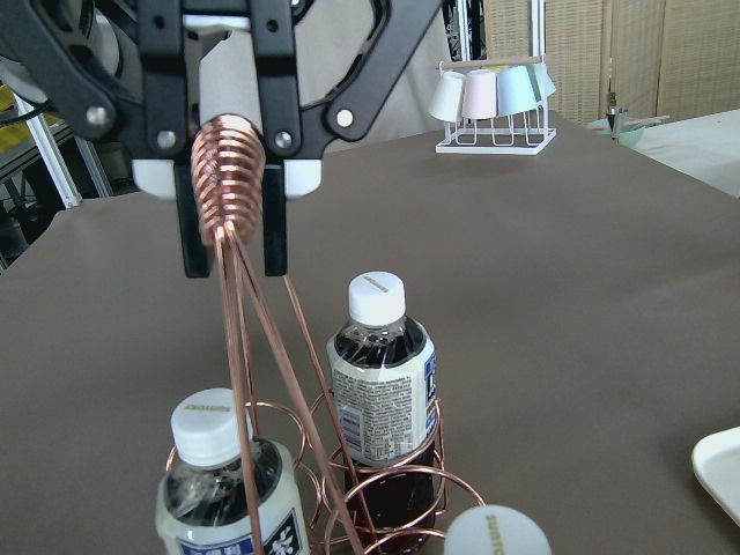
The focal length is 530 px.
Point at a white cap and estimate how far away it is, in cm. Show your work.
Location: (376, 291)
Edge pixels: (375, 271), (378, 325)
Size in the image = √((378 − 375)² + (325 − 271)²) = 54 px
True size ≈ 3.0 cm
Distance = focal length × true size ÷ size in the image = 530 × 3.0 ÷ 54 = 29.4 cm
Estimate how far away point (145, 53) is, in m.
0.145
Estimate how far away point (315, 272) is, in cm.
78.5
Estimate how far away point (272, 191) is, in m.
0.166
